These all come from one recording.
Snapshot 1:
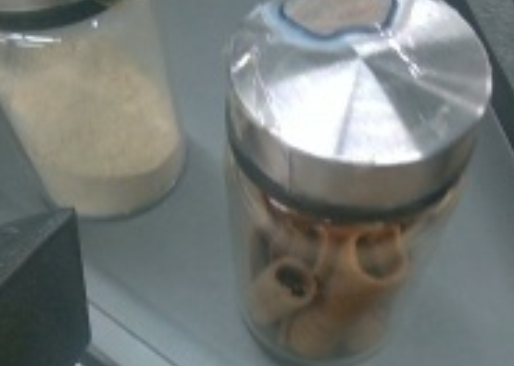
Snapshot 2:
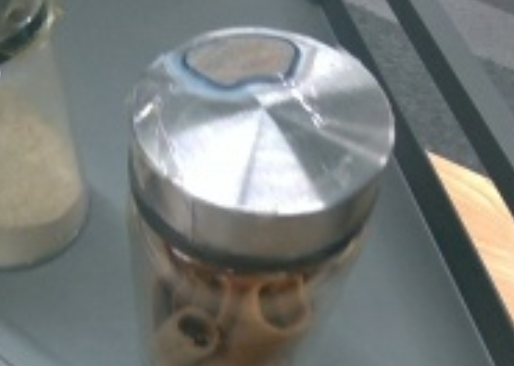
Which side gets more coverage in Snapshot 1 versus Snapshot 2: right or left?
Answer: Left.
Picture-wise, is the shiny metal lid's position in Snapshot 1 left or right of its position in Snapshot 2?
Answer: Right.
